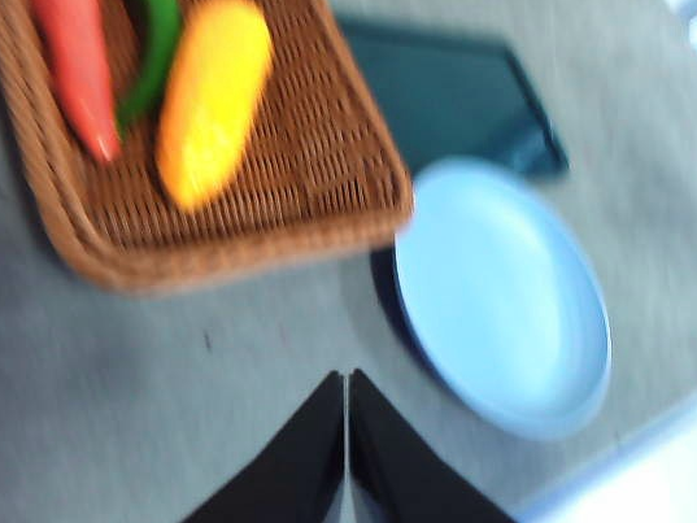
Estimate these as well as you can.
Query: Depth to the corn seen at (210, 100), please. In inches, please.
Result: 12.0 inches
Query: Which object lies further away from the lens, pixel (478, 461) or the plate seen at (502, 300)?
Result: the plate seen at (502, 300)
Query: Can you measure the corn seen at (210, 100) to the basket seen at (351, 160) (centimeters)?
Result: 9.4 centimeters
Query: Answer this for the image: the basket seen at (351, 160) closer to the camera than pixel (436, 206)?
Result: yes
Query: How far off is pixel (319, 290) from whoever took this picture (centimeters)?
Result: 36.3 centimeters
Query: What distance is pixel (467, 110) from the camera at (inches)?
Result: 20.5 inches
